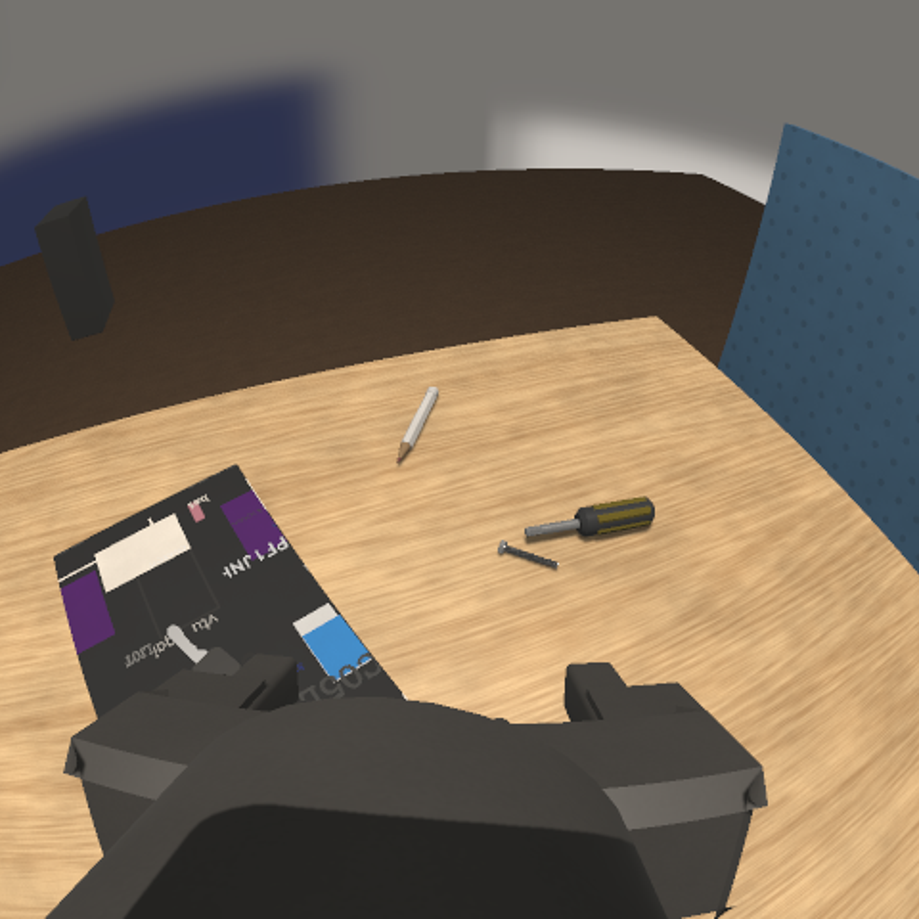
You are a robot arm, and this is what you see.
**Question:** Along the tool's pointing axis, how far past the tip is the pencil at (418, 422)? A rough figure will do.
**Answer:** 26 cm.

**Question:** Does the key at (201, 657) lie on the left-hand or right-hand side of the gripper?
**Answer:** Confirmed: left.

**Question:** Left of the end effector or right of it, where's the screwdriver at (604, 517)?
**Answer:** The answer is right.

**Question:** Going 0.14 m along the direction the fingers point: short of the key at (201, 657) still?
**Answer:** no

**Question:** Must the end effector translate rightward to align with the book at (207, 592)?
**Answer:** no

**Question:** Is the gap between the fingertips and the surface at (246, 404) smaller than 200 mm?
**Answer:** no

